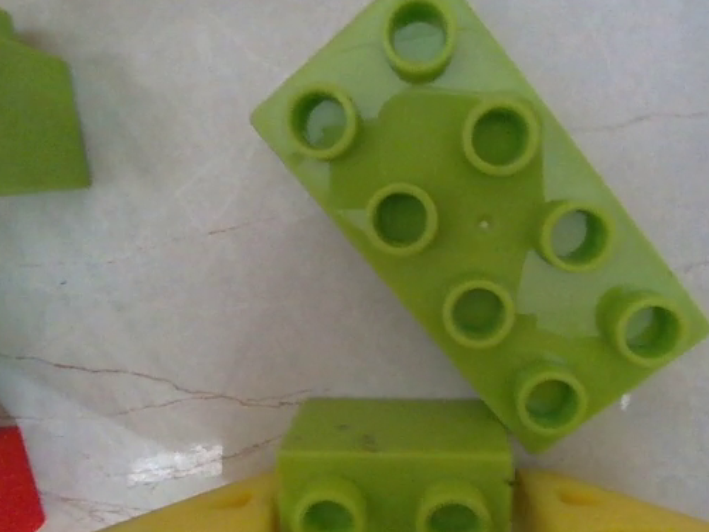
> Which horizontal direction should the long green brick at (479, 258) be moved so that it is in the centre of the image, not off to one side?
left
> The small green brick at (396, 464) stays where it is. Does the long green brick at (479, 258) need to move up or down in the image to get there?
down
